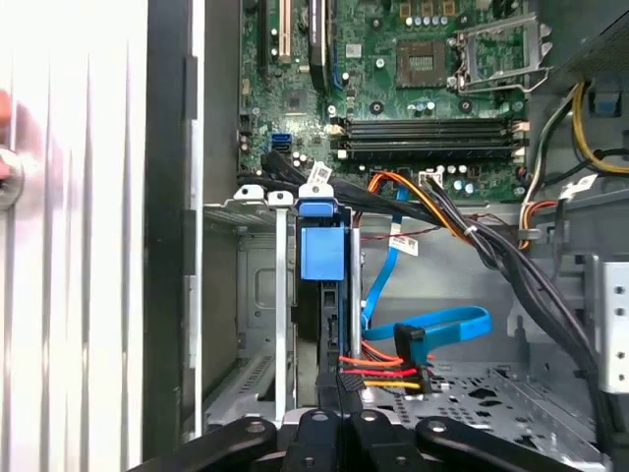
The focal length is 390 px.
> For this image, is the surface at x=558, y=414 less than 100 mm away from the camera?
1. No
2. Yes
1
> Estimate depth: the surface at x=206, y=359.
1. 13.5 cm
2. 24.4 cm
2
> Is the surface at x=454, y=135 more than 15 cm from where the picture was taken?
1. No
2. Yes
2
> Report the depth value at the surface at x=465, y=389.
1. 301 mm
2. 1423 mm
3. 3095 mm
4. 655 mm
1
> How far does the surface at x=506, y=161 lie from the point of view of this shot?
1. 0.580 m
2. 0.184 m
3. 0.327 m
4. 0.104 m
3
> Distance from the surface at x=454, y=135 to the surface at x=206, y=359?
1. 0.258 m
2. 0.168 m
1
